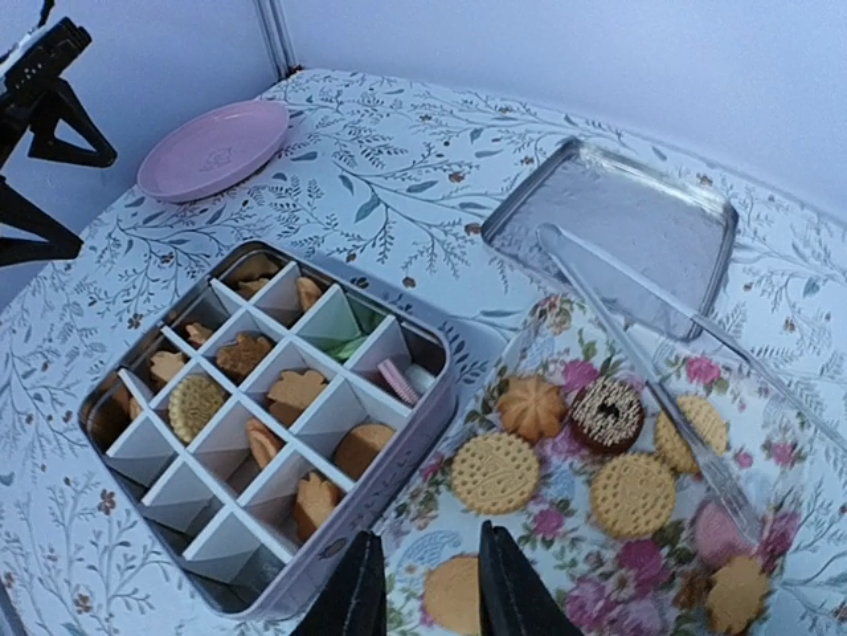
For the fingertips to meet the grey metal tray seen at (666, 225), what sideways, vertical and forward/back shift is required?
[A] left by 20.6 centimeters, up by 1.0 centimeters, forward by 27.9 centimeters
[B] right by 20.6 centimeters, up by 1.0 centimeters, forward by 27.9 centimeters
[B]
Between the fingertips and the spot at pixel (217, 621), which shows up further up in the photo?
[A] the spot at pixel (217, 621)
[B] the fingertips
[B]
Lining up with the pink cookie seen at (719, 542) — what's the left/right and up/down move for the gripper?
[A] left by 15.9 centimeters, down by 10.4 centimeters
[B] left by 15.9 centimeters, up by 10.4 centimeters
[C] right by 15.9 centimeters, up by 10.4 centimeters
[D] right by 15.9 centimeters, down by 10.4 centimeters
[D]
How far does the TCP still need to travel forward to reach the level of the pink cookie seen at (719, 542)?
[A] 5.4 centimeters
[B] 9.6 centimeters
[A]
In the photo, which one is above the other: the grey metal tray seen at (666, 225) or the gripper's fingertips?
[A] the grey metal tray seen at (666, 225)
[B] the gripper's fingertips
[A]
